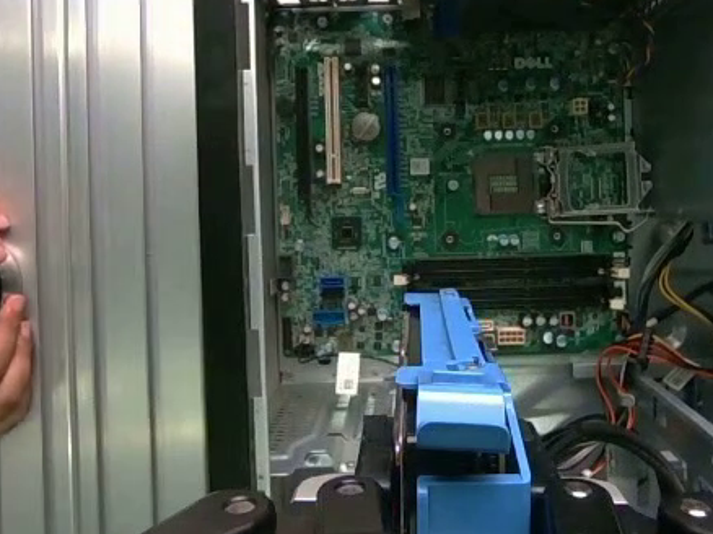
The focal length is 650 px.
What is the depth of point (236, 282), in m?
0.29
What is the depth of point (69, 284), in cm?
46.5
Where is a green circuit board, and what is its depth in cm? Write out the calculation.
Position in the image: (412, 131)
Edges: (278, 184), (626, 179)
Apparent size = √((626 − 278)² + (184 − 179)²) = 348 px
Real size ≈ 24.2 cm
Depth = focal length × real size ÷ apparent size = 650 × 24.2 ÷ 348 = 45.2 cm
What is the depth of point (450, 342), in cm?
18.1
